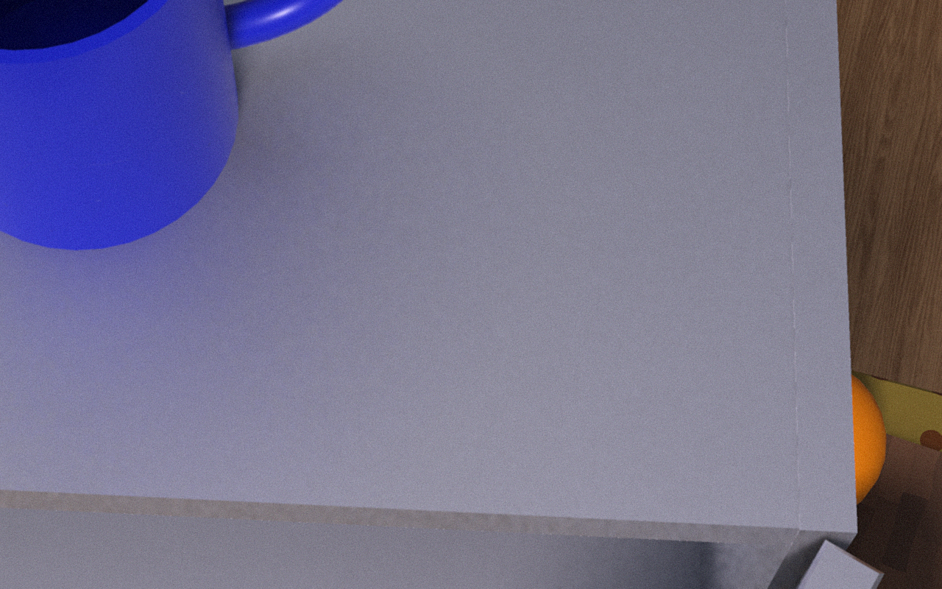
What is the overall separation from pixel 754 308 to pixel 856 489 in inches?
18.48

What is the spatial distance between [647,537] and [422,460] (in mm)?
52

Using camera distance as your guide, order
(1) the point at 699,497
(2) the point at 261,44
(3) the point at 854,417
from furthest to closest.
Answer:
(3) the point at 854,417 → (2) the point at 261,44 → (1) the point at 699,497

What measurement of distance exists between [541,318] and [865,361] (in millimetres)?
1527

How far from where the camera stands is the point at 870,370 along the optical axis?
1.93 m

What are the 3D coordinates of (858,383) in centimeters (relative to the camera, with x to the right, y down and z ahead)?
(17.4, 4.0, 91.3)

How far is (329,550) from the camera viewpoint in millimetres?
591

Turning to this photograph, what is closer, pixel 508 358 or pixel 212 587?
pixel 508 358

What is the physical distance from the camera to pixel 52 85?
0.39 meters

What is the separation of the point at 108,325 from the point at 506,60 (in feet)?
0.36

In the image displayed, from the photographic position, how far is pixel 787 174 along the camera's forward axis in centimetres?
46.6

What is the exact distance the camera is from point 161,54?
0.40 meters

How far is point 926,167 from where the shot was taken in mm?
2022

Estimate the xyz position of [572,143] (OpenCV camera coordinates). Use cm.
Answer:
(2.3, -3.5, 46.8)

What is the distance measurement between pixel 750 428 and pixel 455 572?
0.17 m

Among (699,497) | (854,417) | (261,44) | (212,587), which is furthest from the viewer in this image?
(854,417)

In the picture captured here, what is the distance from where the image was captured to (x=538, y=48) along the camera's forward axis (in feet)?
1.57

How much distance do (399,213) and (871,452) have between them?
1.603 ft

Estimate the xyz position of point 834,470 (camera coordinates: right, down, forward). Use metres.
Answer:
(0.078, 0.038, 0.436)

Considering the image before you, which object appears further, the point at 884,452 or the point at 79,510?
the point at 884,452

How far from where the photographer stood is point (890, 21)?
2.09 metres

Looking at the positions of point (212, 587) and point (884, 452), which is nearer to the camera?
point (212, 587)

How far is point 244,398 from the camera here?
0.44 m
